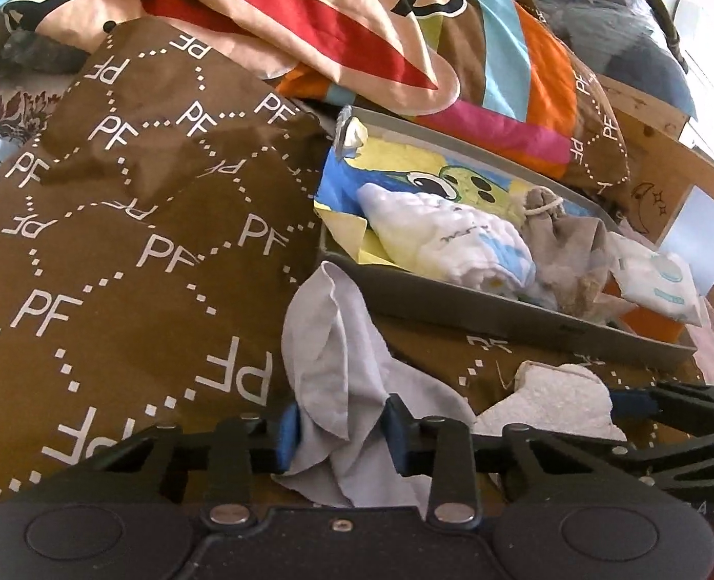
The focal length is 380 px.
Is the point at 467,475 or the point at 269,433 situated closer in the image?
the point at 467,475

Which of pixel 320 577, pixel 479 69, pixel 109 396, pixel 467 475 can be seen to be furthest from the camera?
pixel 479 69

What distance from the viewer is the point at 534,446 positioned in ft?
0.28

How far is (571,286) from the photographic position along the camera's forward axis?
0.23 meters

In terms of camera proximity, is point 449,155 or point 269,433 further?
point 449,155

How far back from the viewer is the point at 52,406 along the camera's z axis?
10.7 cm

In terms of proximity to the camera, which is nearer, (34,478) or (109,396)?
(34,478)

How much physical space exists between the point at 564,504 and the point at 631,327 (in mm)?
265

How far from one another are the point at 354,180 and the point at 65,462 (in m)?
0.28

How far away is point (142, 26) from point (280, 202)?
21.4 cm

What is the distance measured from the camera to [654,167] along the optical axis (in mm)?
546

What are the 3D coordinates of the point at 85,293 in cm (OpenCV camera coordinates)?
(-13.0, 0.0, 15.1)

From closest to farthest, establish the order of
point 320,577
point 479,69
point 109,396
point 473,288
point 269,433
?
point 320,577 < point 269,433 < point 109,396 < point 473,288 < point 479,69

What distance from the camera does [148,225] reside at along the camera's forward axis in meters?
0.20

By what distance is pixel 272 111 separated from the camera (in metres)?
0.32

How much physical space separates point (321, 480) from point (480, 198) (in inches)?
13.00

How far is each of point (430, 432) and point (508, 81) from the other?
43.3cm

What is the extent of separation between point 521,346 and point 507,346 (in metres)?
0.01

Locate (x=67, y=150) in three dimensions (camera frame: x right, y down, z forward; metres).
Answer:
(-0.210, -0.106, 0.208)

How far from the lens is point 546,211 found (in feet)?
1.06

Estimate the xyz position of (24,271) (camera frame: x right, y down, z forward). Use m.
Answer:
(-0.171, -0.012, 0.143)

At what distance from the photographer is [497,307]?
20.3 centimetres

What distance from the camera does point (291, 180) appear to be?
28.0 cm
